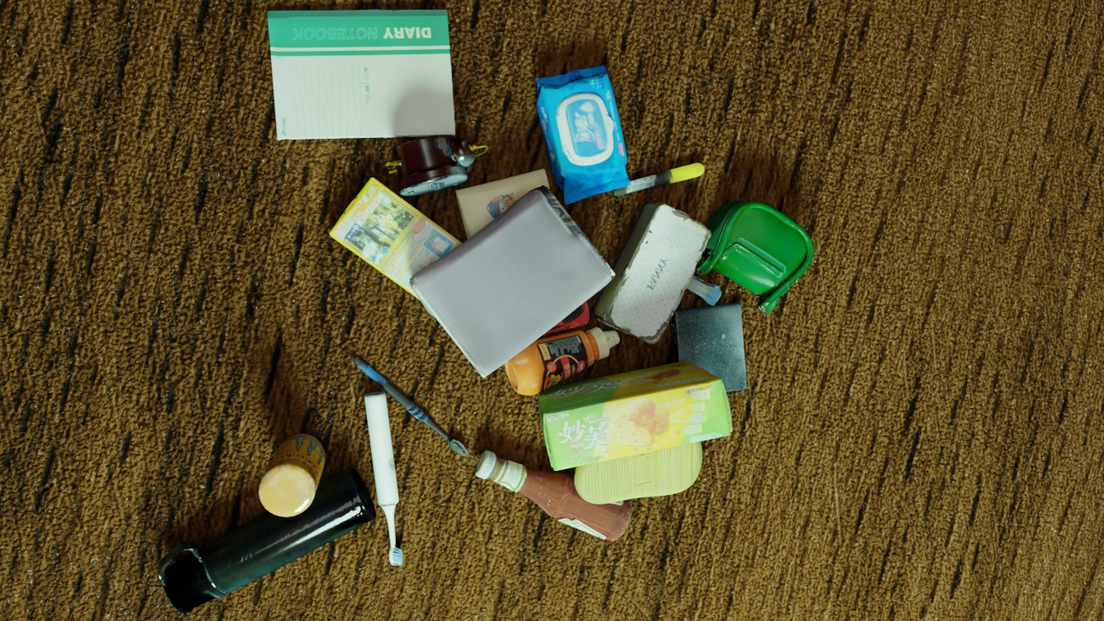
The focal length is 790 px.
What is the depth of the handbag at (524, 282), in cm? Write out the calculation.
Opposite edges: (444, 330), (580, 228)
Actual size across the line of sight ≈ 20.2 cm
Apparent size = sqrt((580 - 444)^2 + (330 - 228)^2) = 170 px
Depth = focal length * actual size / apparent size = 790 * 20.2 / 170 = 93.9 cm
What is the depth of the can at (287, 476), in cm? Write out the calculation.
Opposite edges: (308, 434), (277, 516)
Actual size across the line of sight ≈ 10.0 cm
Apparent size = sqrt((308 - 277)^2 + (516 - 434)^2) = 88 px
Depth = focal length * actual size / apparent size = 790 * 10.0 / 88 = 89.8 cm
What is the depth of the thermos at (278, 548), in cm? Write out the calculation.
Opposite edges: (163, 588), (370, 494)
Actual size across the line of sight ≈ 26.8 cm
Apparent size = sqrt((370 - 163)^2 + (588 - 494)^2) = 227 px
Depth = focal length * actual size / apparent size = 790 * 26.8 / 227 = 93.3 cm
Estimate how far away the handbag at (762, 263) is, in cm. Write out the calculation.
Opposite edges: (709, 220), (801, 276)
Actual size across the line of sight ≈ 13.9 cm
Apparent size = sqrt((801 - 709)^2 + (276 - 220)^2) = 108 px
Depth = focal length * actual size / apparent size = 790 * 13.9 / 108 = 101.7 cm
